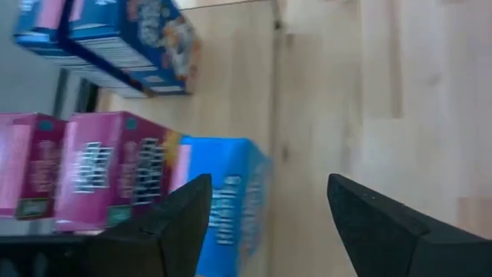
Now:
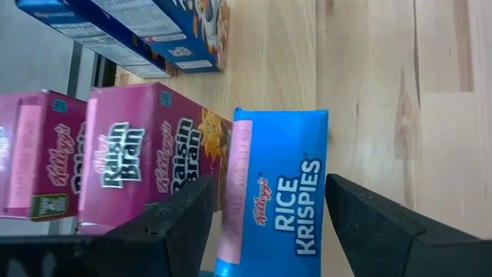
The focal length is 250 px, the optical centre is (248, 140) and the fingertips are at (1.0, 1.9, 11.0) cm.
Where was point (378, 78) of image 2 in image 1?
[327, 104]
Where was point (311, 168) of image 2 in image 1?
[234, 181]
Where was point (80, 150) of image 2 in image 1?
[60, 162]
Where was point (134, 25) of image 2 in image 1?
[112, 59]
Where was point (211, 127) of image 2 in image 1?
[174, 144]
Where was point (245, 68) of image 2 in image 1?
[212, 91]
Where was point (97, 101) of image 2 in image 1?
[76, 124]
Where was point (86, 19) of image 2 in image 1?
[72, 53]
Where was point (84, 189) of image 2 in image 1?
[62, 194]
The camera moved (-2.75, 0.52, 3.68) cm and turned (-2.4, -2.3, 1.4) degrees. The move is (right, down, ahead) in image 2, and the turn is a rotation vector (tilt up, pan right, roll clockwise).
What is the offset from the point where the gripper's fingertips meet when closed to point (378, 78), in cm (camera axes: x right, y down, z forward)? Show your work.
Match in image 1: (327, 104)
Lens distortion: small
With the camera's turn undone = (327, 104) rotated by (2.4, 2.3, -1.4) degrees = (338, 91)
Parallax in x = 338 − 378 = -40 px
Pixels from centre = 338 − 248 = 90 px
Depth = (focal length × move right − pixels from centre × move ahead) / parallax = (250 × (-2.75) − 90 × 3.68) / (-40) = (-687.5 − 331.2) / (-40) = -1018.7 / (-40) = 25.5 cm
Right of the camera ≈ 13.4 cm
Down from the camera ≈ -6.5 cm
From the fingertips = (right, down, depth) − fingertips = (13.4, -6.5, 25.5) − (1.0, 1.9, 11.0) = (12.4, -8.4, 14.5) cm
Between the fingers? no
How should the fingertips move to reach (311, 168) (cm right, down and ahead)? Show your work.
Match in image 1: (234, 181)
Lens distortion: small
With the camera's turn undone = (234, 181) rotated by (2.4, 2.3, -1.4) degrees = (245, 170)
Parallax in x = 245 − 311 = -66 px
Pixels from centre = 245 − 248 = -3 px
Depth = (focal length × move right − pixels from centre × move ahead) / parallax = (250 × (-2.75) − (-3) × 3.68) / (-66) = (-687.5 − (-11.04)) / (-66) = -676.46 / (-66) = 10.2 cm
Right of the camera = (x − centre x) × depth / focal length = (311 − 248) × 10.2 / 250 = 2.6 cm
Down from the camera = (y − centre y) × depth / focal length = (168 − 140) × 10.2 / 250 = 1.1 cm
From the fingertips = (right, down, depth) − fingertips = (2.6, 1.1, 10.2) − (1.0, 1.9, 11.0) = (1.6, -0.8, -0.8) cm
Between the fingers? yes
